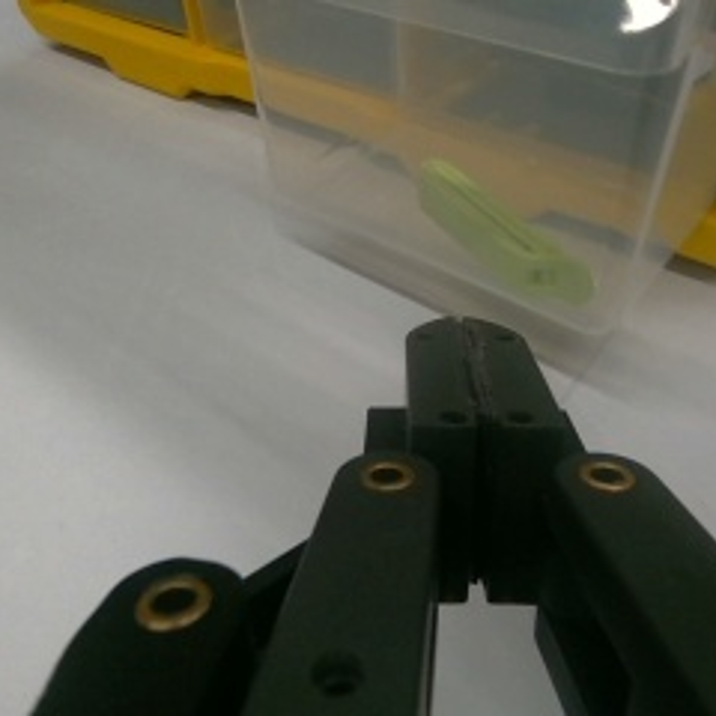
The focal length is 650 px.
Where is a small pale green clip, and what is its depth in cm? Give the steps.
Position in the image: (526, 258)
Edges: (419, 178), (584, 302)
Size in pixels = √((584 − 419)² + (302 − 178)²) = 206 px
Real size ≈ 4.8 cm
Distance = focal length × real size / size in pixels = 650 × 4.8 / 206 = 15.1 cm
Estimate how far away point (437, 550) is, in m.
0.065
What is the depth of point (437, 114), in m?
0.141
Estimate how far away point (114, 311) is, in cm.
20.1
